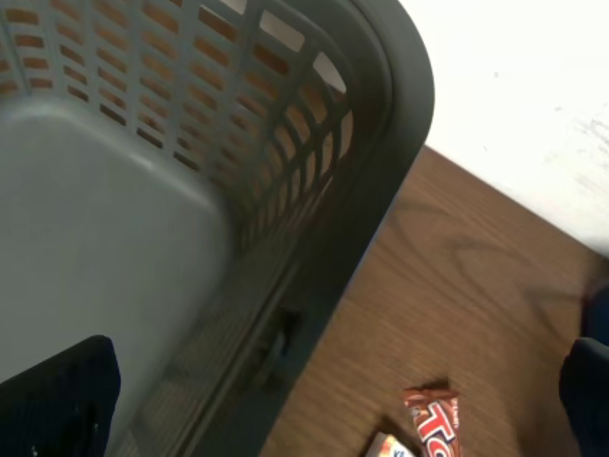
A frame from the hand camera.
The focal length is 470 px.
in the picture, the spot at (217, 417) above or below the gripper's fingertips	below
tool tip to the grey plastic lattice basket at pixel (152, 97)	30.8 cm
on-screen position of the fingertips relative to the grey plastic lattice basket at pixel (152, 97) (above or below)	below
